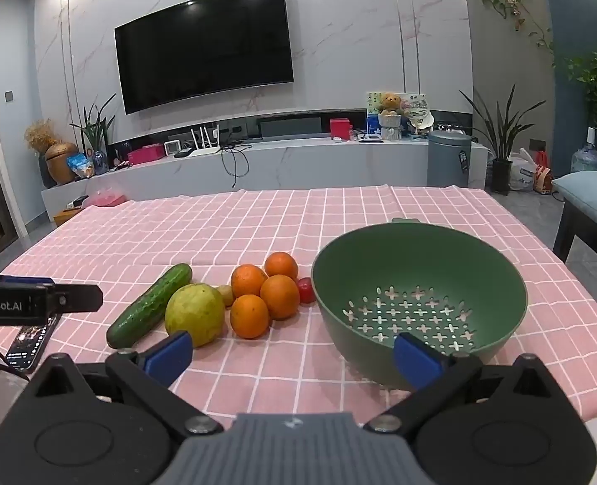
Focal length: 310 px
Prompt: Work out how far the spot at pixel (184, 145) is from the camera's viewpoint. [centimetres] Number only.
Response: 206.1

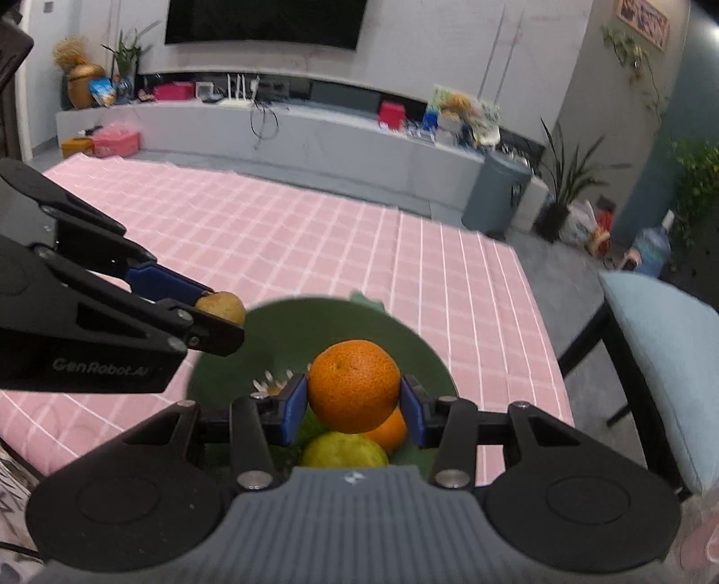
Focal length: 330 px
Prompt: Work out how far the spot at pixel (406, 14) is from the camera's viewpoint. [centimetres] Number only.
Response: 127.3

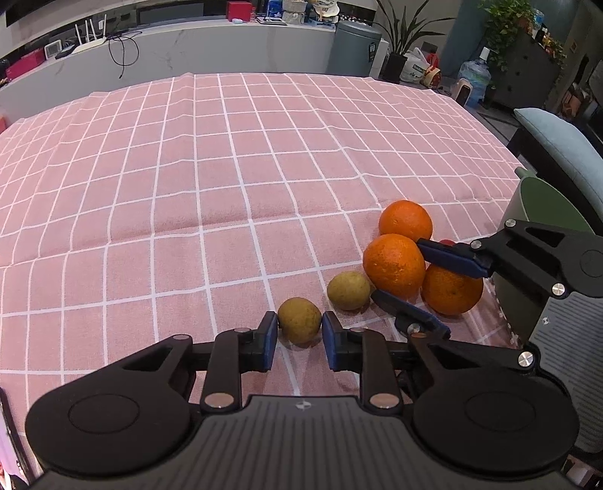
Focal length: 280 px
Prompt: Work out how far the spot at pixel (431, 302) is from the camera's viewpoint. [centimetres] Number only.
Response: 18.6

